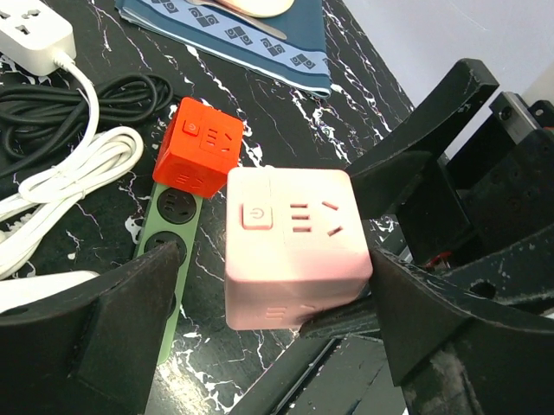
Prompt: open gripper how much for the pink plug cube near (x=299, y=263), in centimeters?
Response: Roughly 5.8 cm.

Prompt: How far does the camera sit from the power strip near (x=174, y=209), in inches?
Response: Depth: 12.3 in.

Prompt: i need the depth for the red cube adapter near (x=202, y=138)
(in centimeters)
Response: Depth: 28.4 cm.

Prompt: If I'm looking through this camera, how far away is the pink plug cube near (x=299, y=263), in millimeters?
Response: Roughly 132 mm from the viewpoint.

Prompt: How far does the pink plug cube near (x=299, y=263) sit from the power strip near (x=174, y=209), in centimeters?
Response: My estimate is 21.0 cm.

